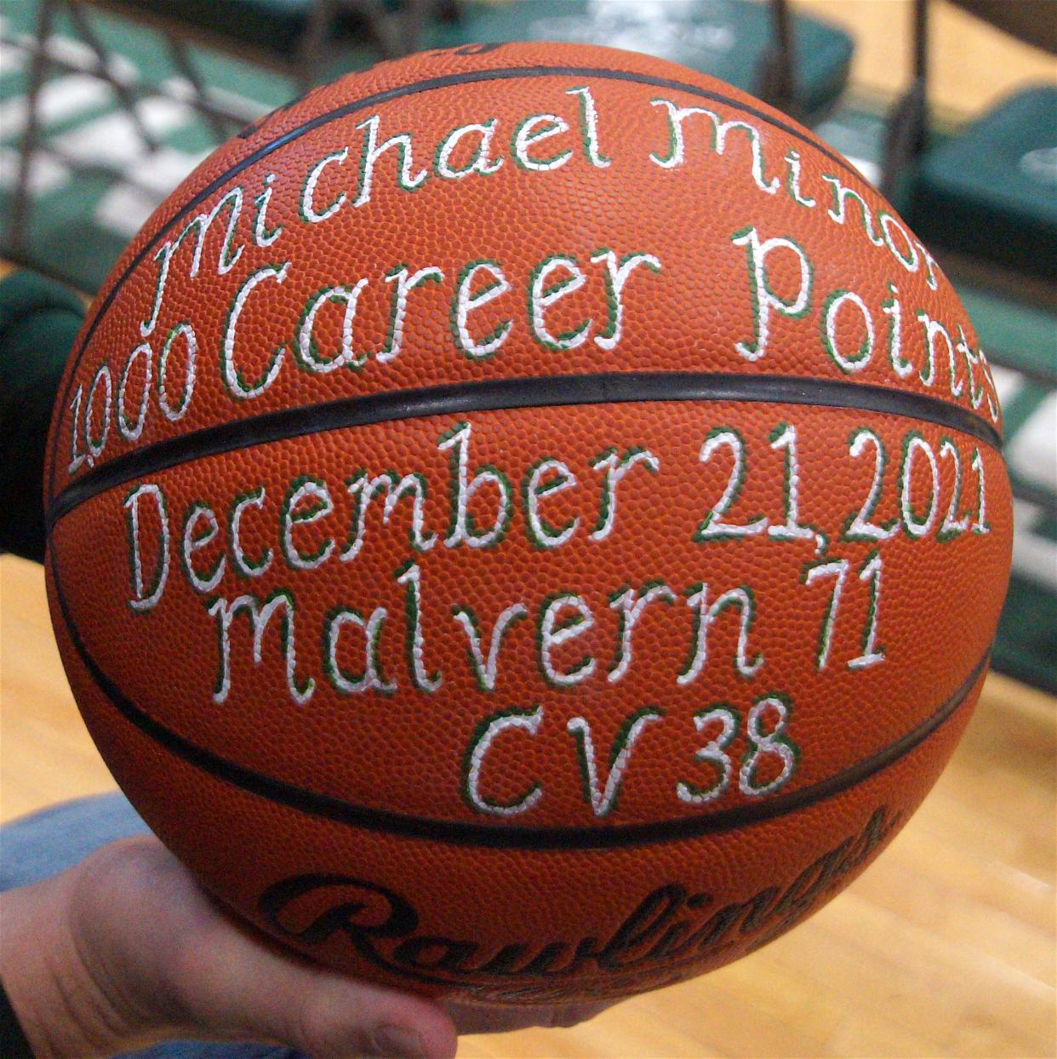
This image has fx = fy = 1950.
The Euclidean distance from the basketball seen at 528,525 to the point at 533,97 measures 0.12 meters.
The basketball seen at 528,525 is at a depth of 0.46 meters.
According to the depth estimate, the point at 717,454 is 0.47 meters from the camera.
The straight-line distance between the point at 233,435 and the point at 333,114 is 0.10 meters.
